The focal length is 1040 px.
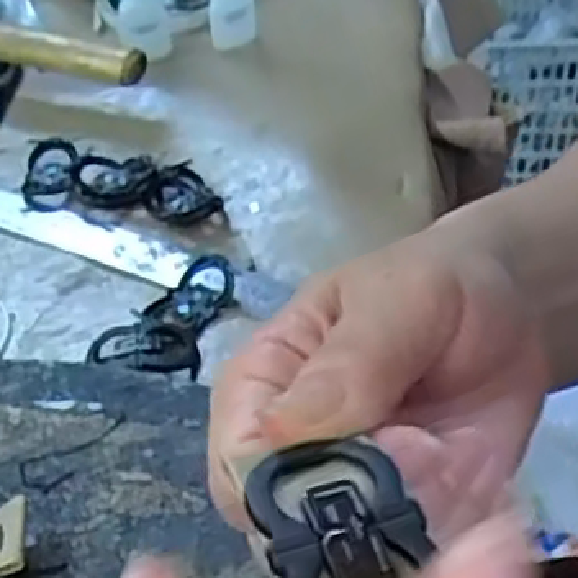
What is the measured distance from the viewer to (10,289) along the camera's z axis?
1.578 feet

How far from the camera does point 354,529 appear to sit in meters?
0.17

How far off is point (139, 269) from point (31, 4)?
0.25 m

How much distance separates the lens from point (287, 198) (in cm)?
52.2

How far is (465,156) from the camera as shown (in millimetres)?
607

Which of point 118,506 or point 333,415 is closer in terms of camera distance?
point 333,415

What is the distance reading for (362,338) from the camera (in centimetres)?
21.1

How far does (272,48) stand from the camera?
2.125 feet

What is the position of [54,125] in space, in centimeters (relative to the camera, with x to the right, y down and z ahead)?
(-12.8, -9.0, 57.8)

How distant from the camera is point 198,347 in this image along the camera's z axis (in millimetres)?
450

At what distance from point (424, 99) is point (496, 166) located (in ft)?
0.20

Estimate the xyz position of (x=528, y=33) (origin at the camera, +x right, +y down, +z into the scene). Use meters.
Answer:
(0.350, -0.373, 1.527)

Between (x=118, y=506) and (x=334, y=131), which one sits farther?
(x=334, y=131)

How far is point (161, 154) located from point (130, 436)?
0.20 metres

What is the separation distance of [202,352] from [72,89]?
0.20m

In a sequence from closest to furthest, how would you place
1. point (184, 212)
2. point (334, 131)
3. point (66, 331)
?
point (66, 331) < point (184, 212) < point (334, 131)

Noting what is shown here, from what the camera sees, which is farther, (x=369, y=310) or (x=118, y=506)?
(x=118, y=506)

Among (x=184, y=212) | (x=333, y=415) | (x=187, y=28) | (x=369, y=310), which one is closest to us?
(x=333, y=415)

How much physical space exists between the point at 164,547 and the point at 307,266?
170 millimetres

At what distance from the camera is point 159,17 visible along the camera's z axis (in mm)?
632

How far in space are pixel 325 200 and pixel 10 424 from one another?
0.652 feet

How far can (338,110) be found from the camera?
592 mm

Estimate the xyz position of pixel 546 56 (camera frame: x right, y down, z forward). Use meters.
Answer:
(0.352, -0.318, 1.428)
